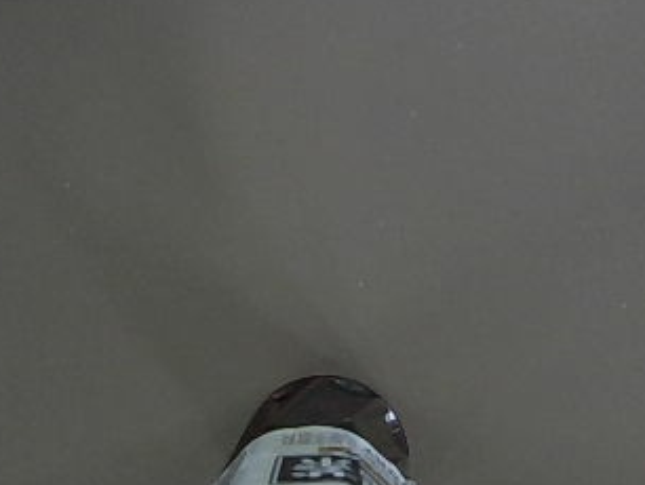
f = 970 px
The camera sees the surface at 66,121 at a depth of 39.1 centimetres.
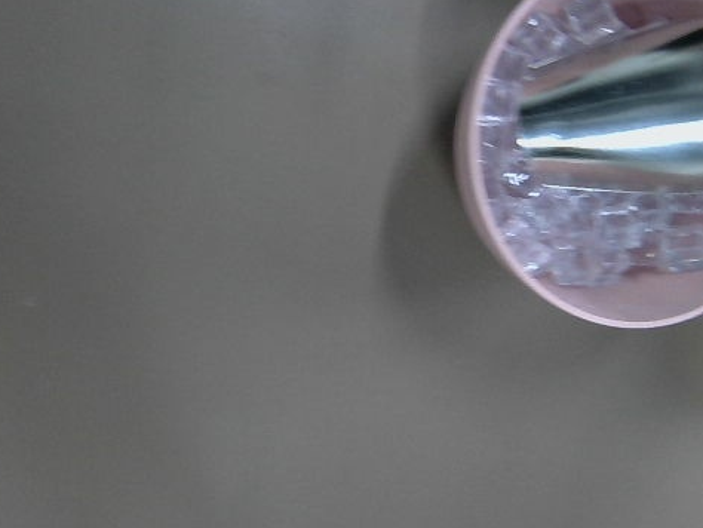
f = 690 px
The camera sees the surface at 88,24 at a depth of 38.3 centimetres.
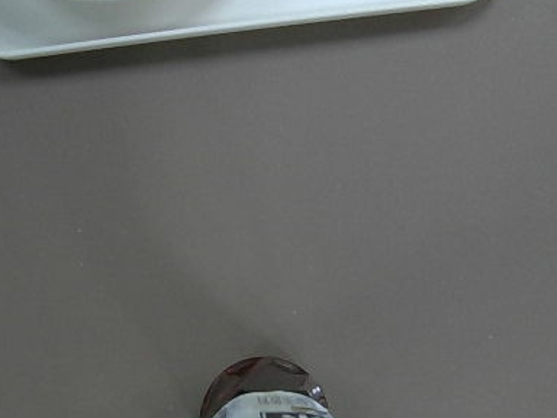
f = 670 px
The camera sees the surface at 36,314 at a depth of 34.8 centimetres.
